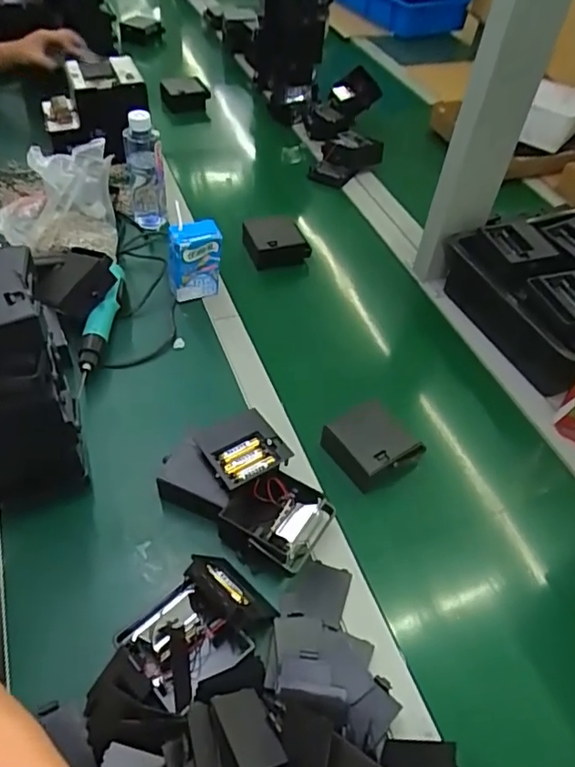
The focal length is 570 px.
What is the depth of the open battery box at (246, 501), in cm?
61.3
